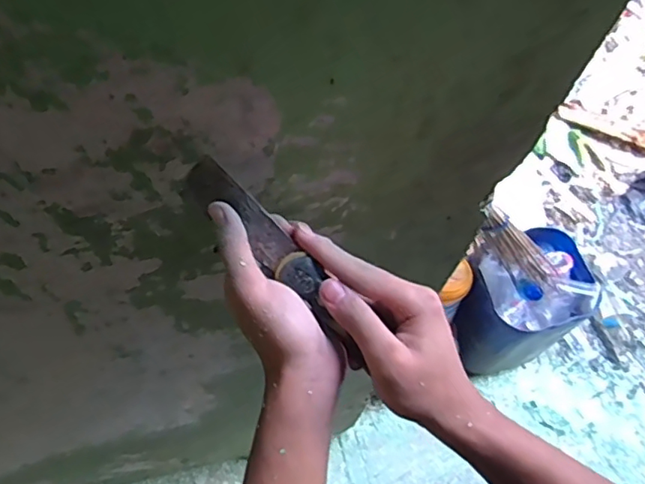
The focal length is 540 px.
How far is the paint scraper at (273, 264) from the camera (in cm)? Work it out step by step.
Opposite edges: (186, 177), (364, 364)
True size ~ 17.7 cm
Size in pixels = sqrt((364 - 186)**2 + (364 - 177)**2) = 258 px
Distance = focal length * true size / size in pixels = 540 * 17.7 / 258 = 37.0 cm
